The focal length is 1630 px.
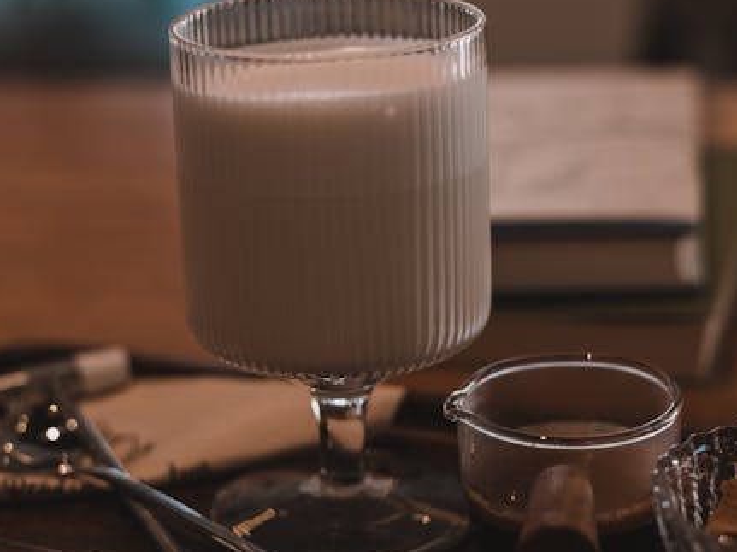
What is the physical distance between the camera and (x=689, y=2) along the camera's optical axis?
2364 millimetres

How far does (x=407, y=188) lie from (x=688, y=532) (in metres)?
0.13

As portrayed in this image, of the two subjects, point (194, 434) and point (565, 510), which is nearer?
point (565, 510)

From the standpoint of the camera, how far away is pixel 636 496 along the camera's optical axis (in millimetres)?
506

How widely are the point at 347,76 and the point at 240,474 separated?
0.58ft

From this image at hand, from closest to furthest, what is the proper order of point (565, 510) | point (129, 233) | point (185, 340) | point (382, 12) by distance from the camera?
point (565, 510) → point (382, 12) → point (185, 340) → point (129, 233)

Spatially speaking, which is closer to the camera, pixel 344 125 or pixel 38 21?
pixel 344 125

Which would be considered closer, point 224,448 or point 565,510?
point 565,510

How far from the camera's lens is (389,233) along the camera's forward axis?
490mm

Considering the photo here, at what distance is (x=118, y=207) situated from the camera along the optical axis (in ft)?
3.04

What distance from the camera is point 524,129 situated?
2.60ft

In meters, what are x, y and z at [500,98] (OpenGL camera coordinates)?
(0.07, 0.09, -0.84)

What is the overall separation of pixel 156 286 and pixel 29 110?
1.13 ft

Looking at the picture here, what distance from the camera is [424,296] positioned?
0.50m

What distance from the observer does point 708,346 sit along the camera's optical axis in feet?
2.25

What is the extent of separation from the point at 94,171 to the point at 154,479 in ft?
1.47

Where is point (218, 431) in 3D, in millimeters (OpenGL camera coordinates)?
(-55, -57, -599)

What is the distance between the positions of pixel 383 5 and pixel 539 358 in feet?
0.43

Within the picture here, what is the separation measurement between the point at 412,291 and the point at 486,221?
4 cm

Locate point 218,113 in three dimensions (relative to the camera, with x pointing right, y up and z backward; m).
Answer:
(-0.04, 0.05, -0.48)

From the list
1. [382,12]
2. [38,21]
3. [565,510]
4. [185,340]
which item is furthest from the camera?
[38,21]

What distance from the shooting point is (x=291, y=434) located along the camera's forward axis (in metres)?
0.60

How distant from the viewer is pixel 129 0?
333cm
